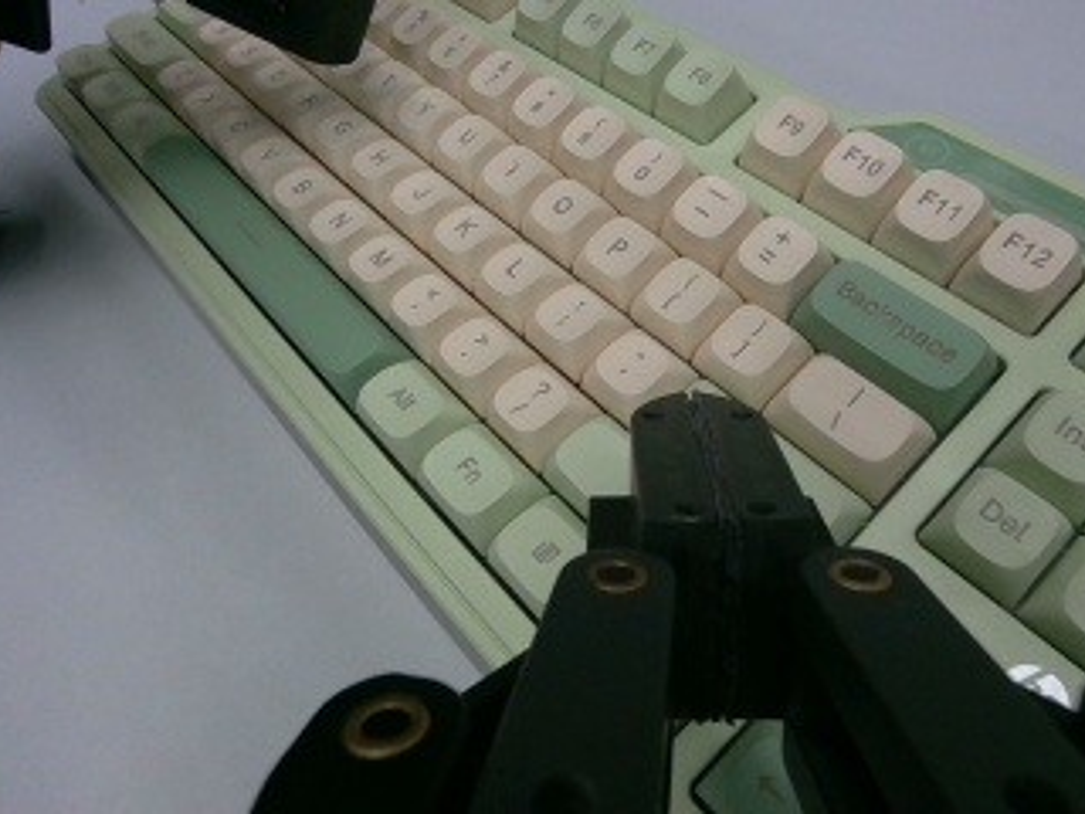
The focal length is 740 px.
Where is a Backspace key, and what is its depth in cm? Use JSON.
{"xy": [896, 344], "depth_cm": 13.6}
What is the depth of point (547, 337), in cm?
15.5
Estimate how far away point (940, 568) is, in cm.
12.4
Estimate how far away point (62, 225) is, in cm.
24.0
